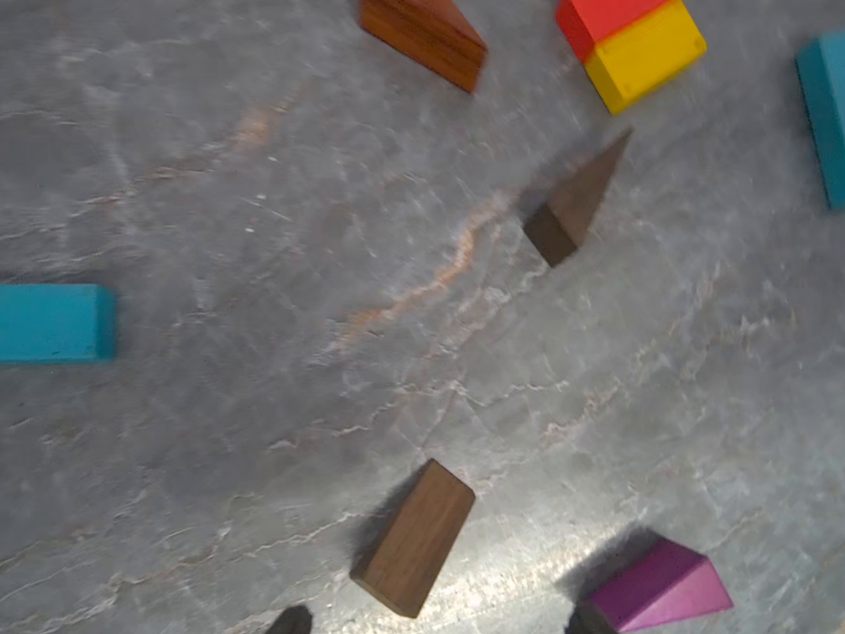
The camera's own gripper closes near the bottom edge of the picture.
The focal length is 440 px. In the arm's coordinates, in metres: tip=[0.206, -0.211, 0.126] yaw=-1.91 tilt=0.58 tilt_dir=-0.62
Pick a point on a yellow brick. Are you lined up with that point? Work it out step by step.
Yellow brick: at (653, 49)
Spot straight below the gripper: (391, 522)
Gap right in the image ≈ 0.133 m
Gap up in the image ≈ 0.222 m
Image right, in the arm's axes = (cos(yaw), sin(yaw)) = (cos(-1.91), sin(-1.91)) = (-0.333, -0.943)
Image up, in the arm's axes = (-sin(yaw), cos(yaw)) = (0.943, -0.333)
Move = gap right × image right + gap up × image up = 0.133 × (-0.333, -0.943) + 0.222 × (0.943, -0.333) = (0.165, -0.199) m
Goal = tip + move = (0.206, -0.211) + (0.165, -0.199) = (0.371, -0.410) m
Length of the move = √(0.165² + (-0.199)²) = 0.259 m
Lined up (within 0.02 m)? 0.259 ≥ 0.02, so no
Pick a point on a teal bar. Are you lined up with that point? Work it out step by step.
Teal bar: at (37, 328)
Spot straight below the gripper: (391, 522)
Gap right in the image ≈ -0.144 m
Gap up in the image ≈ 0.078 m
Image right, in the arm's axes = (cos(yaw), sin(yaw)) = (cos(-1.91), sin(-1.91)) = (-0.333, -0.943)
Image up, in the arm's axes = (-sin(yaw), cos(yaw)) = (0.943, -0.333)
Move = gap right × image right + gap up × image up = -0.144 × (-0.333, -0.943) + 0.078 × (0.943, -0.333) = (0.122, 0.110) m
Goal = tip + move = (0.206, -0.211) + (0.122, 0.110) = (0.328, -0.101) m
Length of the move = √(0.122² + 0.110²) = 0.164 m
Lined up (within 0.02 m)? 0.164 ≥ 0.02, so no
